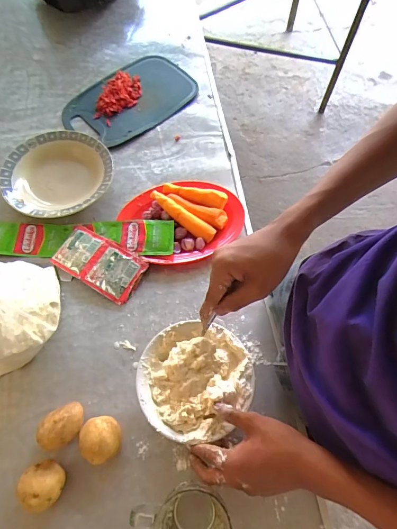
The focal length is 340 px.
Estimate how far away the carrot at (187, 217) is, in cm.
60.9
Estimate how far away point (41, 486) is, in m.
0.410
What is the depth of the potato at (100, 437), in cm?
45.2
